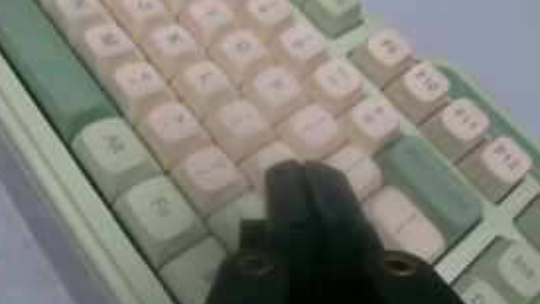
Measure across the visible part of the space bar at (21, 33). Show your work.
Actual span ≈ 1.7 cm
Edges: (1, 48), (44, 17)
Span in the image = √((44 - 1)² + (48 - 17)²) = 53 px
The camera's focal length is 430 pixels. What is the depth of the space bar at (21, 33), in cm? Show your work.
Distance = focal length · actual span / span in the image = 430 · 1.7 / 53 = 13.8 cm
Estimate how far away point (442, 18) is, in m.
0.24
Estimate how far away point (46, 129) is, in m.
0.13
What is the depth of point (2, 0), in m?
0.14
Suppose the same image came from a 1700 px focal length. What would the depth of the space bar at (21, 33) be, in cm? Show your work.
Distance = focal length · actual span / span in the image = 1700 · 1.7 / 53 = 54.5 cm
